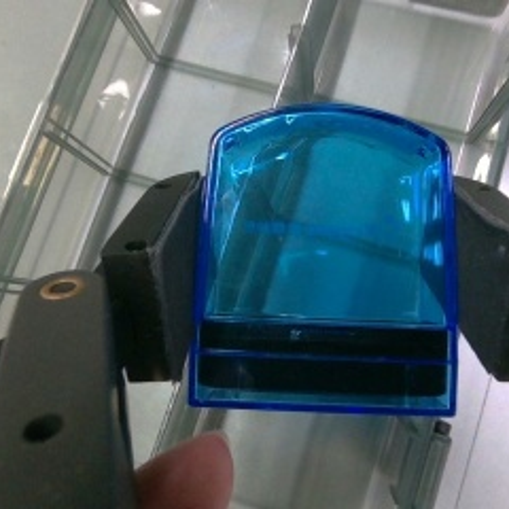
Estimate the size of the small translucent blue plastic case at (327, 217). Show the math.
Physical size ≈ 5.8 cm
Endpoints: (321, 410), (332, 105)
Size in pixels = √((332 − 321)² + (410 − 105)²) = 305 px
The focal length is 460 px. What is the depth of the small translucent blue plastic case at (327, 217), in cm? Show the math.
Distance from the camera = focal length × physical size / size in pixels = 460 × 5.8 / 305 = 8.7 cm
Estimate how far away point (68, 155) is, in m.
0.18
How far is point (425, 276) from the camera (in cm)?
8.7
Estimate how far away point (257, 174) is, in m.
0.09
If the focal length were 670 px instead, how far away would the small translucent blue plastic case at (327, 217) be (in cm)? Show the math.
Distance from the camera = focal length × physical size / size in pixels = 670 × 5.8 / 305 = 12.7 cm
